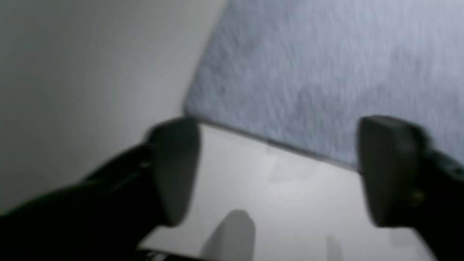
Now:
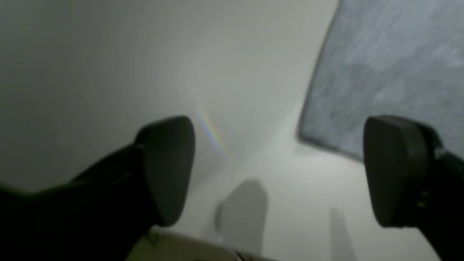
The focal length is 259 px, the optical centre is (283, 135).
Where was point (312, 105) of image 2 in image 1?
[205, 83]
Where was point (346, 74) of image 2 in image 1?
[242, 56]
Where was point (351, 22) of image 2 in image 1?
[248, 12]
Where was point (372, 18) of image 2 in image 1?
[270, 9]
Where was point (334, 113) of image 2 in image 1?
[227, 91]
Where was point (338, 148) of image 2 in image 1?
[230, 124]
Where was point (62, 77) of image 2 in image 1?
out of view
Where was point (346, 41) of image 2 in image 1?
[243, 28]
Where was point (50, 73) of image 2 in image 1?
out of view
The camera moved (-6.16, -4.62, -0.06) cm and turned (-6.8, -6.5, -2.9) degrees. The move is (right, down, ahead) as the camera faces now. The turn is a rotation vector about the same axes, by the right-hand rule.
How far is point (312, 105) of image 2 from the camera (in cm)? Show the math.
In image 1: (205, 83)
Lens distortion: small
Corrected for the turn = (205, 83) rotated by (6.8, 6.5, 2.9) degrees = (238, 49)
Disparity in x = 238 - 312 = -74 px
Pixels from centre = 238 - 283 = -45 px
Depth = (focal length × move right - pixels from centre × move ahead) / disparity = (259 × (-6.16) - (-45) × (-0.06)) / (-74) = (-1595.44 - 2.7) / (-74) = -1598.14 / (-74) = 21.6 cm
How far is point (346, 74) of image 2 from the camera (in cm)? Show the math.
In image 1: (242, 56)
Lens distortion: small
Corrected for the turn = (242, 56) rotated by (6.8, 6.5, 2.9) degrees = (276, 21)
Disparity in x = 276 - 346 = -70 px
Pixels from centre = 276 - 283 = -7 px
Depth = (focal length × move right - pixels from centre × move ahead) / disparity = (259 × (-6.16) - (-7) × (-0.06)) / (-70) = (-1595.44 - 0.42) / (-70) = -1595.86 / (-70) = 22.8 cm
